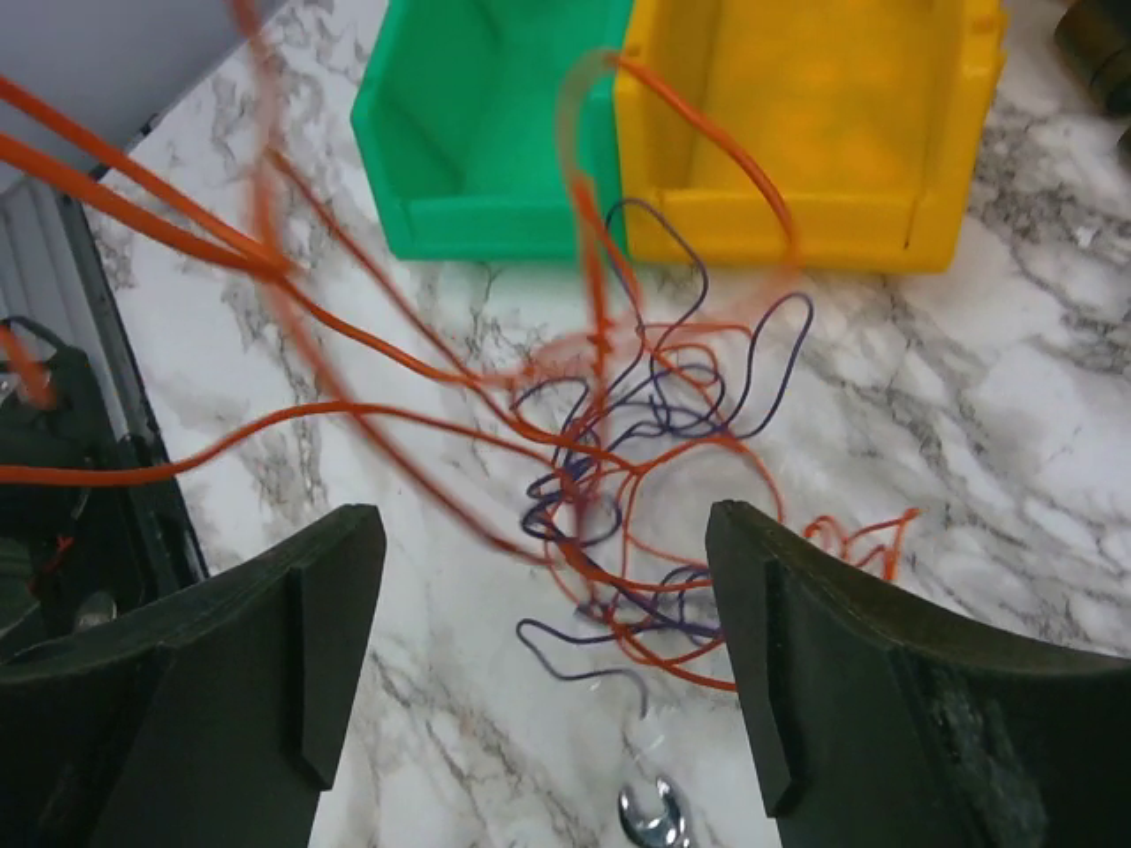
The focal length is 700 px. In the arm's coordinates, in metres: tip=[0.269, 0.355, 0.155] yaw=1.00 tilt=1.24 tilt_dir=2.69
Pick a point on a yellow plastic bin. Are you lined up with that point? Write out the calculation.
Yellow plastic bin: pixel (857, 98)
Where the gripper would land, going straight down: (674, 589)
Gap right in the picture ≈ 0.096 m
Gap up in the picture ≈ 0.204 m
Picture right, in the arm's axes = (cos(yaw), sin(yaw)) = (cos(1.00), sin(1.00)) = (0.540, 0.841)
Picture up, in the arm's axes = (-sin(yaw), cos(yaw)) = (-0.841, 0.540)
Move = gap right × picture right + gap up × picture up = 0.096 × (0.540, 0.841) + 0.204 × (-0.841, 0.540) = (-0.120, 0.191) m
New position = tip + move = (0.269, 0.355) + (-0.120, 0.191) = (0.149, 0.546) m
Distance to move = √((-0.120)² + 0.191²) = 0.226 m
Lined up (within 0.02 m)? 0.226 ≥ 0.02, so no
